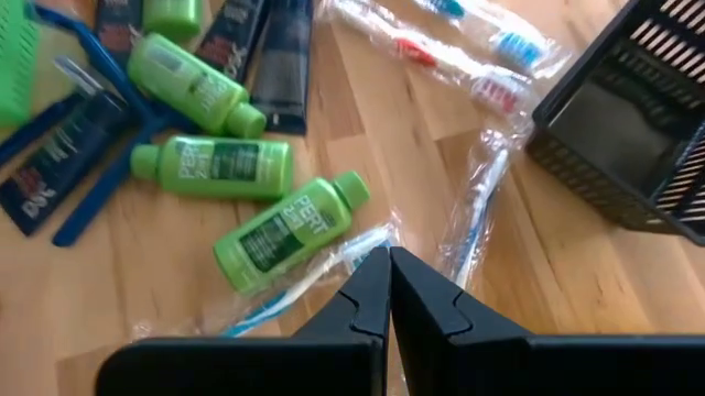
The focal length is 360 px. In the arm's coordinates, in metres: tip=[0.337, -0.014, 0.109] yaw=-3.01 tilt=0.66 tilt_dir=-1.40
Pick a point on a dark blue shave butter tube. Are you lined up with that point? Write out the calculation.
Dark blue shave butter tube: at (55, 168)
Going straight down, the gripper lands at: (383, 283)
Error right in the picture ≈ -0.209 m
Error up in the picture ≈ 0.068 m
Picture right, in the arm's axes = (cos(yaw), sin(yaw)) = (cos(-3.01), sin(-3.01)) = (-0.991, -0.131)
Picture up, in the arm's axes = (-sin(yaw), cos(yaw)) = (0.131, -0.991)
Move = error right * picture right + error up * picture up = -0.209 * (-0.991, -0.131) + 0.068 * (0.131, -0.991) = (0.216, -0.040) m
Target = tip + move = (0.337, -0.014) + (0.216, -0.040) = (0.553, -0.054) m
Distance to move = sqrt(0.216^2 + (-0.040)^2) = 0.220 m
Lined up (within 0.02 m)? 0.220 >= 0.02, so no
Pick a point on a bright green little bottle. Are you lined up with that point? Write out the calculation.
Bright green little bottle: at (190, 86)
Going straight down, the gripper lands at: (383, 283)
Error right in the picture ≈ -0.125 m
Error up in the picture ≈ 0.122 m
Picture right, in the arm's axes = (cos(yaw), sin(yaw)) = (cos(-3.01), sin(-3.01)) = (-0.991, -0.131)
Picture up, in the arm's axes = (-sin(yaw), cos(yaw)) = (0.131, -0.991)
Move = error right * picture right + error up * picture up = -0.125 * (-0.991, -0.131) + 0.122 * (0.131, -0.991) = (0.140, -0.105) m
Target = tip + move = (0.337, -0.014) + (0.140, -0.105) = (0.477, -0.119) m
Distance to move = sqrt(0.140^2 + (-0.105)^2) = 0.175 m
Lined up (within 0.02 m)? 0.175 >= 0.02, so no
